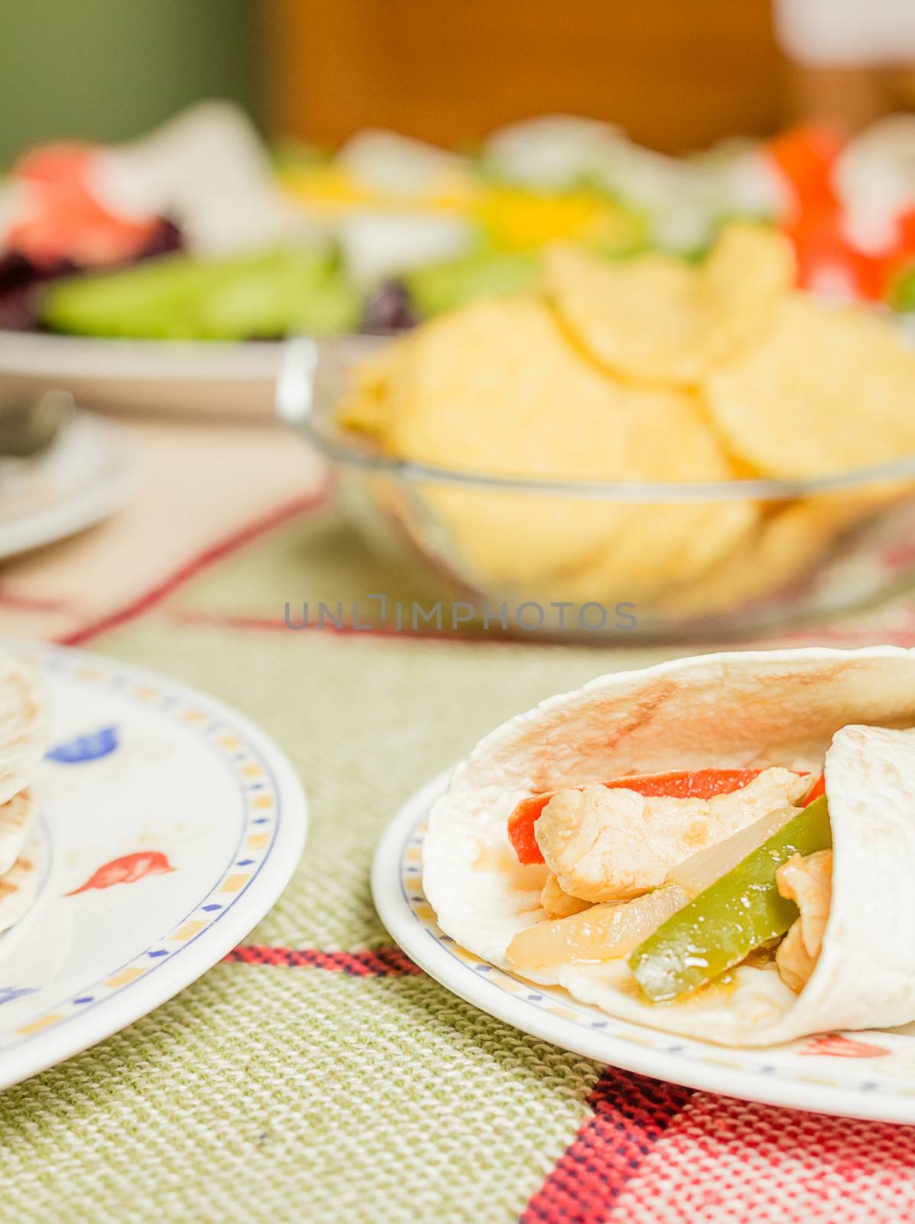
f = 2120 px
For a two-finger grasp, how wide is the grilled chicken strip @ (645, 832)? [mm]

16 mm.

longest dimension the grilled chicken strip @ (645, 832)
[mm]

46 mm.

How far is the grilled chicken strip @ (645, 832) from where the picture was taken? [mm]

360 mm.

